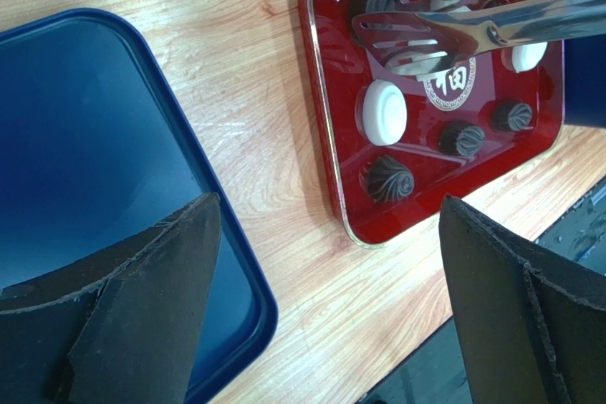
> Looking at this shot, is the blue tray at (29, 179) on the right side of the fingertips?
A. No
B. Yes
A
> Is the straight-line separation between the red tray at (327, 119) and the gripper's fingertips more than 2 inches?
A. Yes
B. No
A
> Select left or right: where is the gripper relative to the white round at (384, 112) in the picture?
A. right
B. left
B
